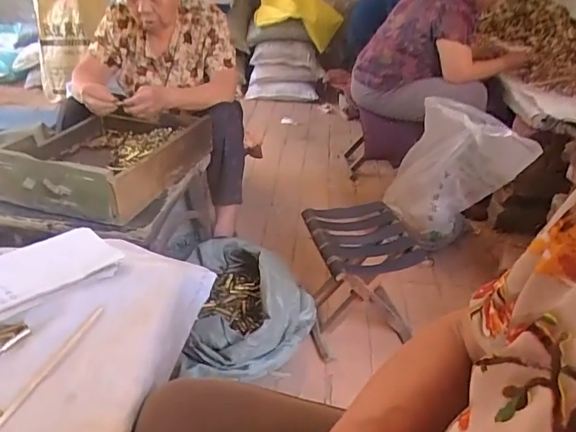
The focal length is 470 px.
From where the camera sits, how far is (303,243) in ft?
5.843

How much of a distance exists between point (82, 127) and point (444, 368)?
3.981 ft

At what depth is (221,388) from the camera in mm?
427

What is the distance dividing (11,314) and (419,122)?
172.5cm

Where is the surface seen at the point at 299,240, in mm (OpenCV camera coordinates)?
(45, 91, 1781)

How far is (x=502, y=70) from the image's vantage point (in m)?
1.771

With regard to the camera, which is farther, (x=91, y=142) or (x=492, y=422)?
(x=91, y=142)

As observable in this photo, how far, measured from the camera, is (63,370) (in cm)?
46.2

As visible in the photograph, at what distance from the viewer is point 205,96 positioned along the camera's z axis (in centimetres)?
142.9

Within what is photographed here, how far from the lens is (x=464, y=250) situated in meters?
1.682

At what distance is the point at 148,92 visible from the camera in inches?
46.99

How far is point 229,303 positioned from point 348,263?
0.328 meters

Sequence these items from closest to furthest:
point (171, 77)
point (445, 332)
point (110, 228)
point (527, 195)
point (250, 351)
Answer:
point (445, 332) < point (110, 228) < point (250, 351) < point (171, 77) < point (527, 195)

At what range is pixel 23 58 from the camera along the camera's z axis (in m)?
2.483

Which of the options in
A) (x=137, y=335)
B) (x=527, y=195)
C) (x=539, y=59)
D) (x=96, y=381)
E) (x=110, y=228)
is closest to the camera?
(x=96, y=381)

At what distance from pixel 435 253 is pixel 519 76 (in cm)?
79.7

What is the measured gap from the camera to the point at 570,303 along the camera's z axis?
22.7 centimetres

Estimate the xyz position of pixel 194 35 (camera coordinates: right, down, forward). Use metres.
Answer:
(-0.276, -0.534, 1.392)

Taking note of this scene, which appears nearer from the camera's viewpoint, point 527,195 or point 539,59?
point 527,195

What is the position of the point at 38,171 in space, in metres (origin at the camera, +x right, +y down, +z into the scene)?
(-0.493, -0.087, 0.929)

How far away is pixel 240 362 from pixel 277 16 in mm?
2099

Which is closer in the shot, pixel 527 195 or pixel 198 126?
pixel 198 126

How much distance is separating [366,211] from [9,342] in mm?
982
